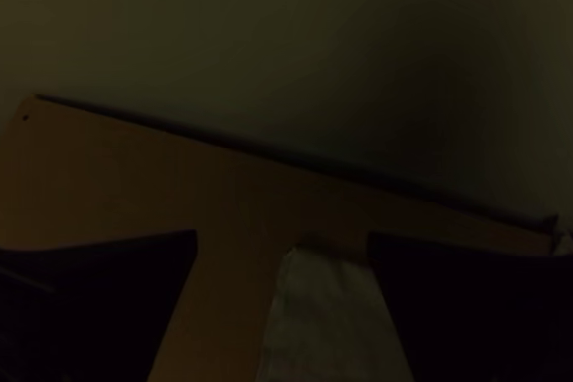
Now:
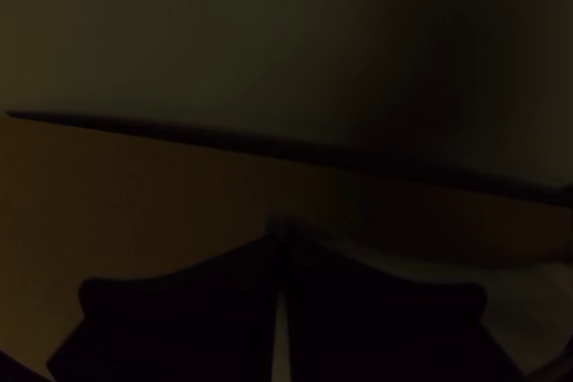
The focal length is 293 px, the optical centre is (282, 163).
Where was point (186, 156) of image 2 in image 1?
[221, 157]
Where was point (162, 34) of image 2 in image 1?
[227, 49]
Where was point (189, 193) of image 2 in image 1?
[224, 188]
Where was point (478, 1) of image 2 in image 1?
[474, 54]
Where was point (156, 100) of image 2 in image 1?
[202, 105]
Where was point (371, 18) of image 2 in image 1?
[395, 61]
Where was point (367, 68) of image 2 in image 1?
[385, 99]
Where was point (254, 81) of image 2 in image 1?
[294, 99]
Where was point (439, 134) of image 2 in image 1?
[433, 158]
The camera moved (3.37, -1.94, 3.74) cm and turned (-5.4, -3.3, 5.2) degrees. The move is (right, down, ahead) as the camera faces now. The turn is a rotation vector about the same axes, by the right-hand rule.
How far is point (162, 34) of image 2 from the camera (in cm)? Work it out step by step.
In image 1: (227, 49)
Lens distortion: too large to triangulate
Estimated depth: about 14.6 cm
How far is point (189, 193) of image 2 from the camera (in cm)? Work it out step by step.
In image 1: (224, 188)
Lens distortion: small
Without the rotation = (224, 188) rotated by (5.4, 3.3, -5.2) degrees = (243, 165)
Shift in x = 243 - 189 = 54 px
Pixels from centre = 243 - 282 = -39 px
Depth = (focal length * move right - pixels from centre * move ahead) / shift = (293 * 3.37 - (-39) * 3.74) / 54 = (987.41 - (-145.86)) / 54 = 1133.27 / 54 = 21.0 cm
